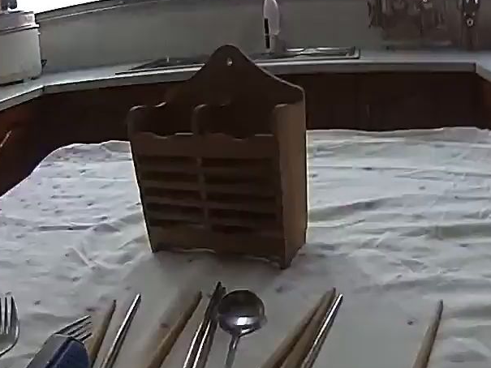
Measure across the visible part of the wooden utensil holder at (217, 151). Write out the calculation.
Actual size: about 18.6 cm
Opposite edges: (215, 51), (219, 253)
Size in pixels = sqrt((219 - 215)^2 + (253 - 51)^2) = 202 px
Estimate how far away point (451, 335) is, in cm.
32.0
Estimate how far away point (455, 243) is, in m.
0.44
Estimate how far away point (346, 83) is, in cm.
143.7
